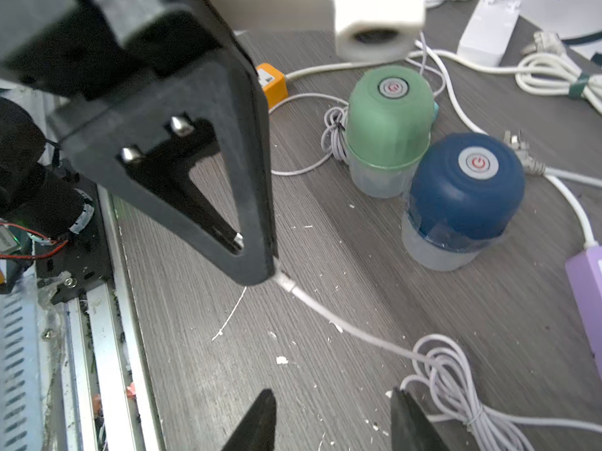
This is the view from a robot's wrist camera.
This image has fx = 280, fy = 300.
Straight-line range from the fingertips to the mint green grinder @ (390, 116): 0.225 metres.
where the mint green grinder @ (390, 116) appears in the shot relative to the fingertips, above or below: Above.
